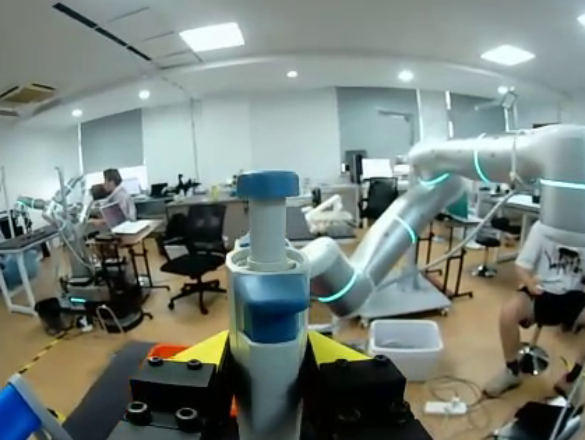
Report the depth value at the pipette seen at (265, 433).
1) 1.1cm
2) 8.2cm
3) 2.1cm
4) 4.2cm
2)
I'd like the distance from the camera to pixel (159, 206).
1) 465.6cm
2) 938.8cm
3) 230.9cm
1)
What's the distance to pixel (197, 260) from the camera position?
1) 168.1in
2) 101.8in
2)
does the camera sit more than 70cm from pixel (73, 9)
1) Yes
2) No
1)
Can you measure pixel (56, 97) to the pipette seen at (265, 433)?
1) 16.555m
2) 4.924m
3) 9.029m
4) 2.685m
2)
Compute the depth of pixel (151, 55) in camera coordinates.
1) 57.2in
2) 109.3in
2)
